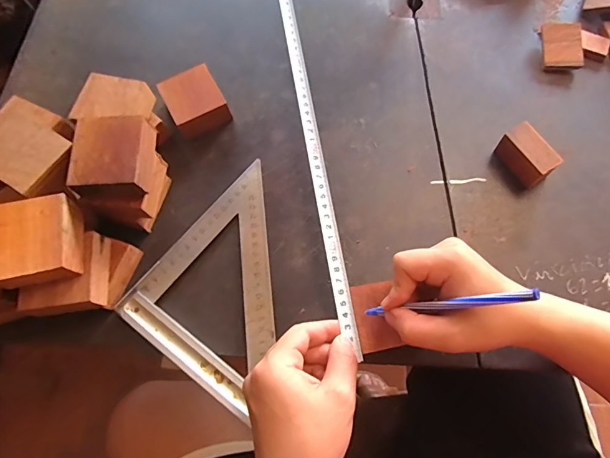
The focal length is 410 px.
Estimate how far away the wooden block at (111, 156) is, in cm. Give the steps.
Edges: (70, 157), (156, 157)
True size ≈ 7.3 cm
Apparent size = 156 − 70 = 86 px
Distance from the camera = focal length × true size ÷ apparent size = 410 × 7.3 ÷ 86 = 34.8 cm
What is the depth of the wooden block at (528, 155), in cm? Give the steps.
Edges: (506, 132), (545, 178)
True size ≈ 6.1 cm
Apparent size = √((545 − 506)² + (178 − 132)²) = 60 px
Distance from the camera = focal length × true size ÷ apparent size = 410 × 6.1 ÷ 60 = 41.7 cm
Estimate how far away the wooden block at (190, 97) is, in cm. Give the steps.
Edges: (181, 72), (210, 132)
True size ≈ 7.0 cm
Apparent size = √((210 − 181)² + (132 − 72)²) = 67 px
Distance from the camera = focal length × true size ÷ apparent size = 410 × 7.0 ÷ 67 = 42.8 cm
